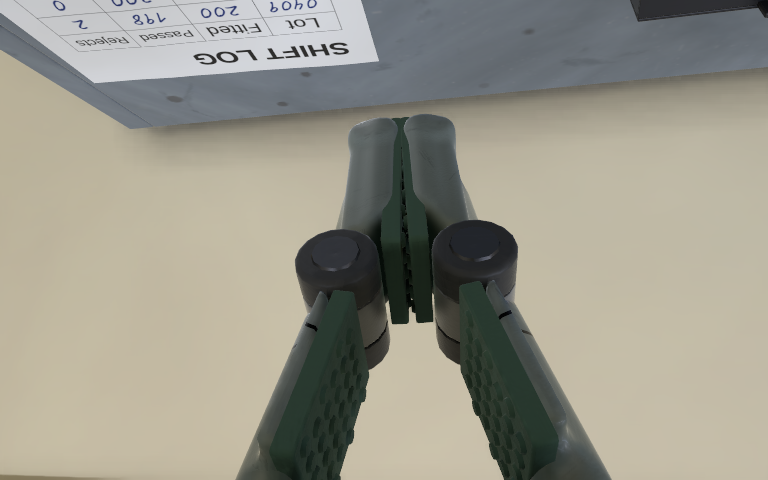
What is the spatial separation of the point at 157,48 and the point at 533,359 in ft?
1.210

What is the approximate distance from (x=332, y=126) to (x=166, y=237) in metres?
0.173

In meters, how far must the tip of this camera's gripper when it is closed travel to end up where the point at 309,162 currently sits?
0.367

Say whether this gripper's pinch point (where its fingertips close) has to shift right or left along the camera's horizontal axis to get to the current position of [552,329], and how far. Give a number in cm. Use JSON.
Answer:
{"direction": "right", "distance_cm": 11.8}

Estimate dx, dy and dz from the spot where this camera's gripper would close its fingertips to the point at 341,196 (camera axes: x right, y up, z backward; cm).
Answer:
(-4.0, 2.5, -34.4)

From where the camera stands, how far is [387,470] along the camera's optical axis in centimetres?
42.9

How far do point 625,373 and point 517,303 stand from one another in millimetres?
87

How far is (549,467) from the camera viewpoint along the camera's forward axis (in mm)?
78

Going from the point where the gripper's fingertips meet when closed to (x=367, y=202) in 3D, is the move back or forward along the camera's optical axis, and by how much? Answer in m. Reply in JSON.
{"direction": "back", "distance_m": 0.023}

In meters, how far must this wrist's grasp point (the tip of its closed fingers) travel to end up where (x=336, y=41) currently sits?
0.266

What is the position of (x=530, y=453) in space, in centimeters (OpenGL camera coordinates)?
(1.9, -2.8, -7.6)

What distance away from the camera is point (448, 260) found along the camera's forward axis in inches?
3.88

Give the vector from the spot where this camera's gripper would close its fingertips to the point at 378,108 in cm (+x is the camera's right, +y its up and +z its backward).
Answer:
(-1.0, 9.9, -35.3)

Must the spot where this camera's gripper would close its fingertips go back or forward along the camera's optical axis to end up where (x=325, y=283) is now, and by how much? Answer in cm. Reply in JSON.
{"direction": "back", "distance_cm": 3.8}

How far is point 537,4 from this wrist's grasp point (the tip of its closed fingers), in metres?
0.250

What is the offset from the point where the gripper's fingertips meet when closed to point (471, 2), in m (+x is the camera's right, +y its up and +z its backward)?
(0.045, 0.125, -0.198)

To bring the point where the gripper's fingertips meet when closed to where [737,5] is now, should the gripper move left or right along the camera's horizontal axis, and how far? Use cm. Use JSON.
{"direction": "right", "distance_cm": 12.3}

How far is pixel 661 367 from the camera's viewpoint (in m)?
0.405

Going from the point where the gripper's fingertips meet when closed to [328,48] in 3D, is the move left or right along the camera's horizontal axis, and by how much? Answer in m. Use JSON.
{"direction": "left", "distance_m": 0.041}

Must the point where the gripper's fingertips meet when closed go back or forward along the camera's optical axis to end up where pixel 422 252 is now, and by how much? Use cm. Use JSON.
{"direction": "back", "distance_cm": 2.8}
